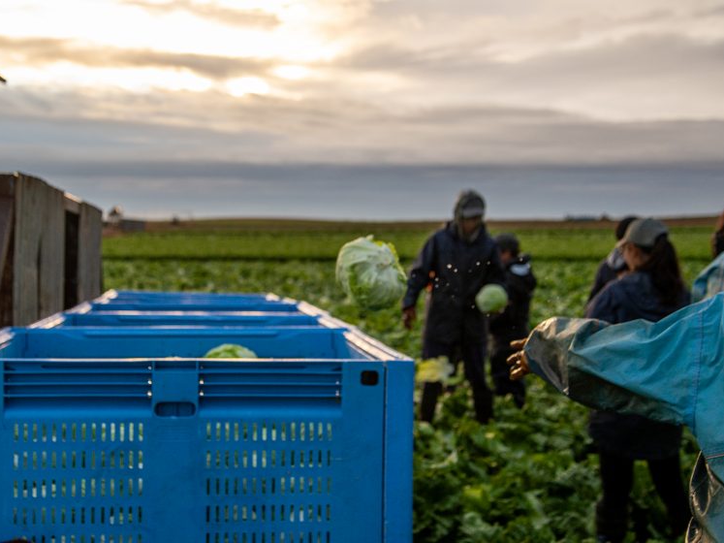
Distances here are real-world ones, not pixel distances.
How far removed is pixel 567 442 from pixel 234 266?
19.9 m

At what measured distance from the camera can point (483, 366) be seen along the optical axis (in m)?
7.00

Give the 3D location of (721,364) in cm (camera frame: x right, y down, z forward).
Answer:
(88, 23, 217)

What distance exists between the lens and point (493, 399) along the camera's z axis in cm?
760

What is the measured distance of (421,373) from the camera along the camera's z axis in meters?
6.62

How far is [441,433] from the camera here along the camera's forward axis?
6180mm

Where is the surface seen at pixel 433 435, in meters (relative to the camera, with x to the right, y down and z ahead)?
(0.50, 1.16, 6.14)

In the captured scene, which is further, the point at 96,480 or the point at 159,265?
the point at 159,265

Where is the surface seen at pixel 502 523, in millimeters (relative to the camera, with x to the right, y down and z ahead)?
(758, 1363, 4733)

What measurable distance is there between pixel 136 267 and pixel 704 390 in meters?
24.1

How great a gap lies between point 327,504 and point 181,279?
737 inches

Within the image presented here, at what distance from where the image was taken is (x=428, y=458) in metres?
5.63

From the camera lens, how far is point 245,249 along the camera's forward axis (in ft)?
113

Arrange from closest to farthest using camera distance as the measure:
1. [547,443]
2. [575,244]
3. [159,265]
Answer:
[547,443] → [159,265] → [575,244]

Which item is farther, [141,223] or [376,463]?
[141,223]

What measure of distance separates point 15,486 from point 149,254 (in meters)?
28.5

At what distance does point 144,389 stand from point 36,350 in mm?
1076

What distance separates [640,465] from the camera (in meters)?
5.36

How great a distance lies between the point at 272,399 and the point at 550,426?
16.4ft

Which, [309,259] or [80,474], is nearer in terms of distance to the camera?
[80,474]

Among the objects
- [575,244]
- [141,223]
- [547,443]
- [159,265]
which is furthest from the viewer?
[575,244]

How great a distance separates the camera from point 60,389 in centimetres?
229

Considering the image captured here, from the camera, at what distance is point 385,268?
3703 mm
